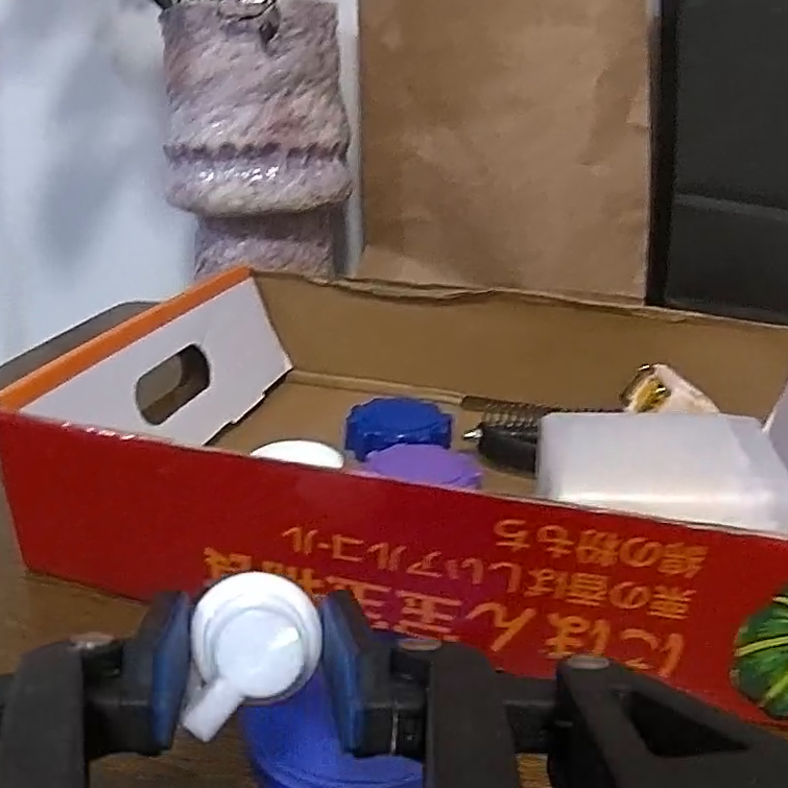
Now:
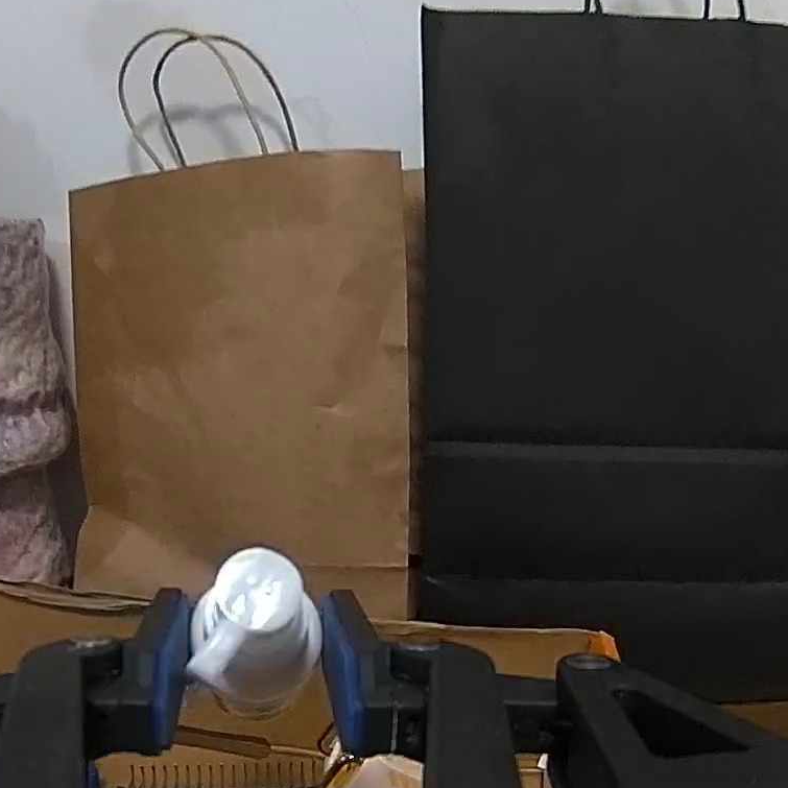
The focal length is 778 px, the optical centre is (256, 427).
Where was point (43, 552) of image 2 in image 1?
hidden
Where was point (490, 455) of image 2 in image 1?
[718, 209]
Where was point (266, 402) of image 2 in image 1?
[539, 159]
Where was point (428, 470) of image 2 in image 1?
[671, 216]
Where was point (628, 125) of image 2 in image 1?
out of view
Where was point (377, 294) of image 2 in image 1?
[626, 86]
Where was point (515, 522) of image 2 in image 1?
[733, 262]
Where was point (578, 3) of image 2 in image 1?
out of view
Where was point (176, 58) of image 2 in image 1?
out of view
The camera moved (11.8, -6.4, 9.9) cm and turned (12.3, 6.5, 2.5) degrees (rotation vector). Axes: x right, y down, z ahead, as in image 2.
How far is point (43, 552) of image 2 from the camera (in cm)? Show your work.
In image 1: hidden, so can't triangulate
Depth ≈ 47.0 cm
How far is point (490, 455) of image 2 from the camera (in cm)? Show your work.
In image 1: (718, 209)
Lens distortion: too large to triangulate
Depth ≈ 33.6 cm
